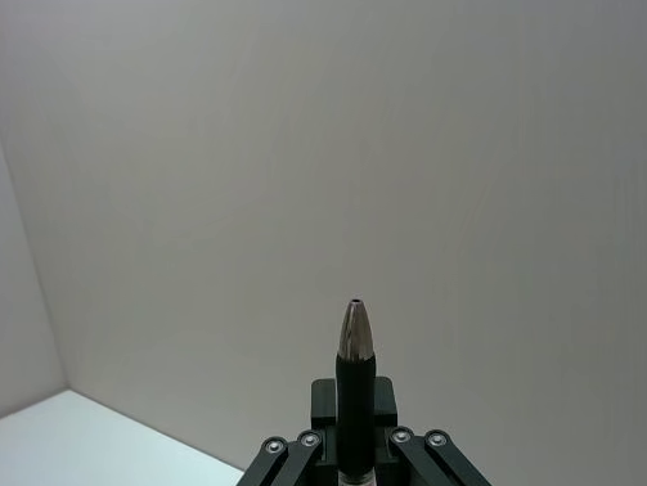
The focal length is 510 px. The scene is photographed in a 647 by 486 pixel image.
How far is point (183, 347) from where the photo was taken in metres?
0.58

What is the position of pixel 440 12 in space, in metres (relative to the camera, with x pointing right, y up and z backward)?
(0.066, 0.130, -0.282)

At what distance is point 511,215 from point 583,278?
0.168 feet

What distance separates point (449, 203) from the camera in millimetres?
311

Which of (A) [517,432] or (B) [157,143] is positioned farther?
(B) [157,143]

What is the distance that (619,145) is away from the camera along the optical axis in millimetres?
239

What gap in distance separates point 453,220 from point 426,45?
10.5 cm

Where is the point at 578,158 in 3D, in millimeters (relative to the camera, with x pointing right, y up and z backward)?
(130, 43, -253)

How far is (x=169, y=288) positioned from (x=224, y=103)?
23.5cm

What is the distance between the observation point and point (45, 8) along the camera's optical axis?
58.3 cm

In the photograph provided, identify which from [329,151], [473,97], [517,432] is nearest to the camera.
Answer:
[473,97]

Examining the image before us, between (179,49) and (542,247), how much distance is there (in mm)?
343

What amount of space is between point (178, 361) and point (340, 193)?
1.112 feet

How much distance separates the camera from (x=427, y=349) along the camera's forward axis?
13.85 inches

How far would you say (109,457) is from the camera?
601 millimetres

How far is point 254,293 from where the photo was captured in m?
0.47

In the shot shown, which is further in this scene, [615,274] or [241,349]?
[241,349]

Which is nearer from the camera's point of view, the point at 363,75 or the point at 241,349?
the point at 363,75

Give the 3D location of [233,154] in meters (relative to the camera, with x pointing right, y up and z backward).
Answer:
(-0.077, 0.076, -0.436)

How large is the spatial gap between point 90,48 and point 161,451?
17.99 inches

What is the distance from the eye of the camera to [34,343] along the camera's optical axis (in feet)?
2.43

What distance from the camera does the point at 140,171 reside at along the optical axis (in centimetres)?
53.8

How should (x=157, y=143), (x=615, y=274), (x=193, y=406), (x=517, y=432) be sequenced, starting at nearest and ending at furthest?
1. (x=615, y=274)
2. (x=517, y=432)
3. (x=157, y=143)
4. (x=193, y=406)
